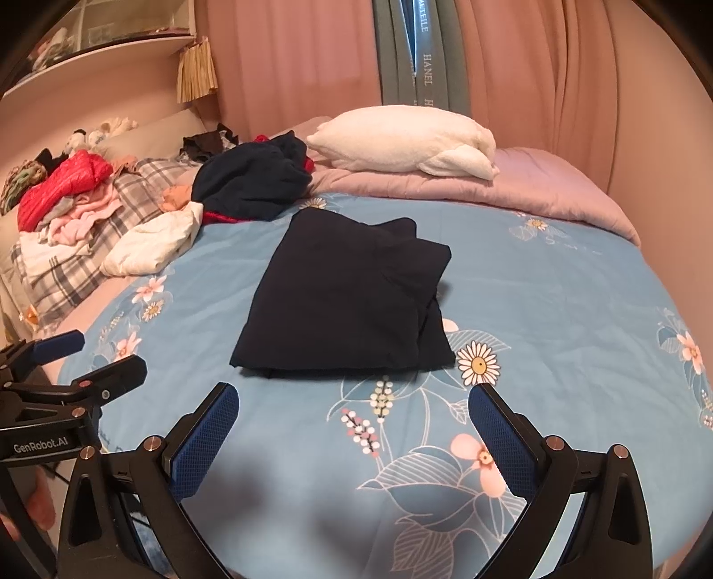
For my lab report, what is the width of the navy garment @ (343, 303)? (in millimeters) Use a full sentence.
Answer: In reality, the navy garment @ (343, 303) is 234 millimeters wide.
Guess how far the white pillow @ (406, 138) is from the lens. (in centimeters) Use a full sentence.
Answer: Along the camera's viewing axis, the white pillow @ (406, 138) is 56.8 centimeters out.
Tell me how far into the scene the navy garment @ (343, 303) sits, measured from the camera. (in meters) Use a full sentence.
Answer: The range from the camera to the navy garment @ (343, 303) is 0.326 meters.
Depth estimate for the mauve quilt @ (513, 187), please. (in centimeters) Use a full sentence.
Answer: The z-distance from the camera to the mauve quilt @ (513, 187) is 55.9 centimeters.
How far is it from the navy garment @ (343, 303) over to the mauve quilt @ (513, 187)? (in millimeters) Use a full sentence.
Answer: The segment joining the navy garment @ (343, 303) and the mauve quilt @ (513, 187) has a length of 553 millimeters.
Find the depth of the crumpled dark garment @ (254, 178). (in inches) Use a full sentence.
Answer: The camera sees the crumpled dark garment @ (254, 178) at a depth of 23.6 inches.
